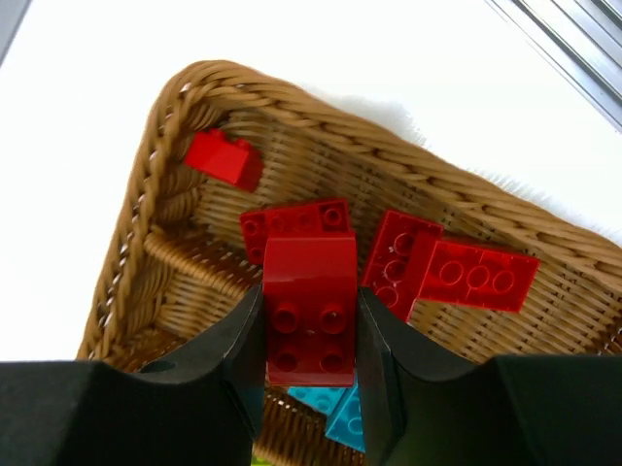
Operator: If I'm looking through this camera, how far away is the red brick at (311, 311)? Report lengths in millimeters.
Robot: 131 millimeters
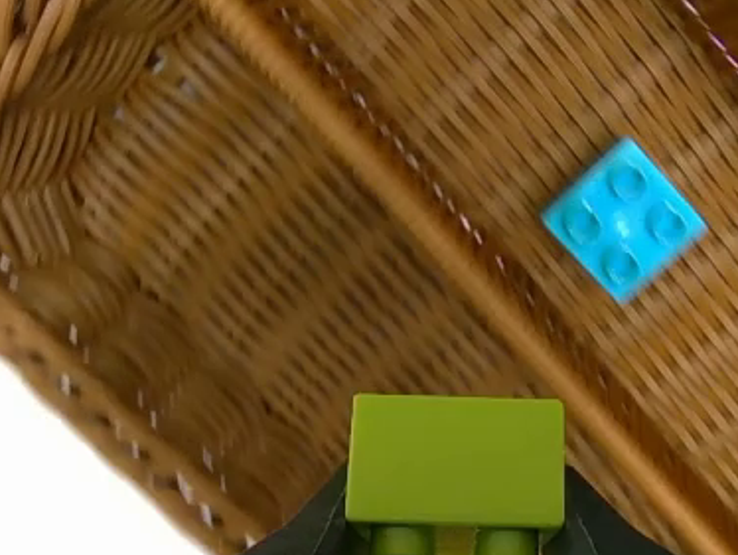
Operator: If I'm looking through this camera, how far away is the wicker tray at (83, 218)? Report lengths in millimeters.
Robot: 249 millimeters
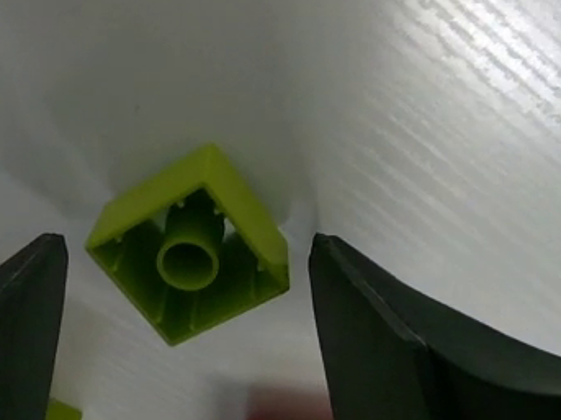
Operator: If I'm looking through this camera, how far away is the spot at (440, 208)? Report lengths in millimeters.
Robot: 154 millimeters
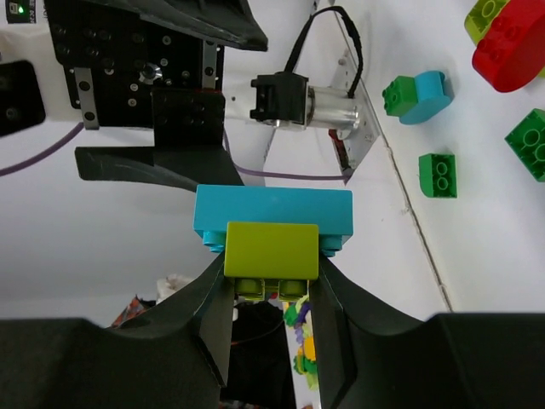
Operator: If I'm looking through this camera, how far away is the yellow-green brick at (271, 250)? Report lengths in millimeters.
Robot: 115 millimeters
